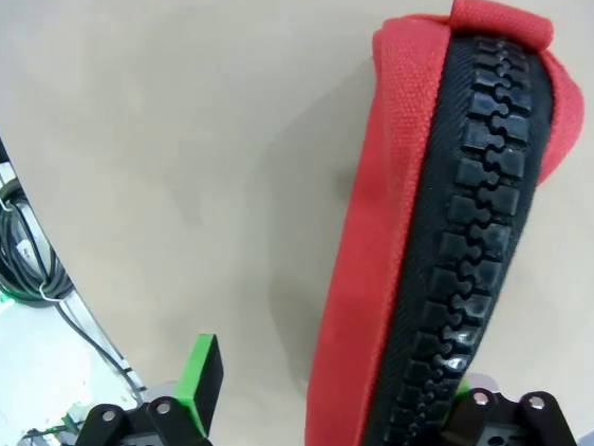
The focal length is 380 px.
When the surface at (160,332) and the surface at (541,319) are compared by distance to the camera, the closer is the surface at (541,319).
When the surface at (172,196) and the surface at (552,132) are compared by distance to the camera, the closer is the surface at (552,132).
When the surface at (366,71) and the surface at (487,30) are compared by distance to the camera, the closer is the surface at (487,30).
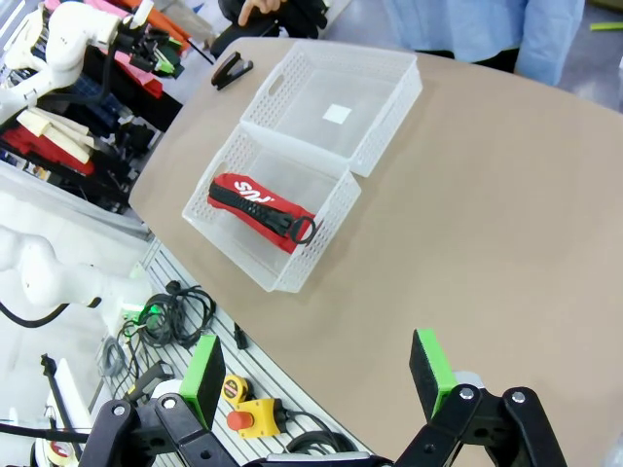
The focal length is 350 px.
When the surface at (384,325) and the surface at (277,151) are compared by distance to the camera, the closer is the surface at (384,325).
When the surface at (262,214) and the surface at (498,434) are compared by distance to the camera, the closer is the surface at (498,434).
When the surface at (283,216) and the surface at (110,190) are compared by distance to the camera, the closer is the surface at (283,216).
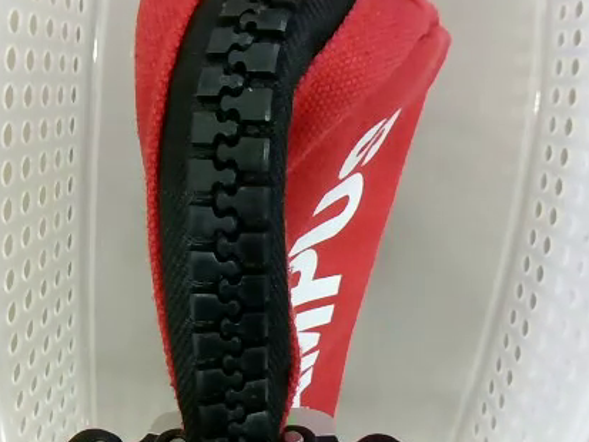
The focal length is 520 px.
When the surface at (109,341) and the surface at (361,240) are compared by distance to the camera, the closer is the surface at (361,240).
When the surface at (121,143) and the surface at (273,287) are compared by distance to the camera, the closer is the surface at (273,287).
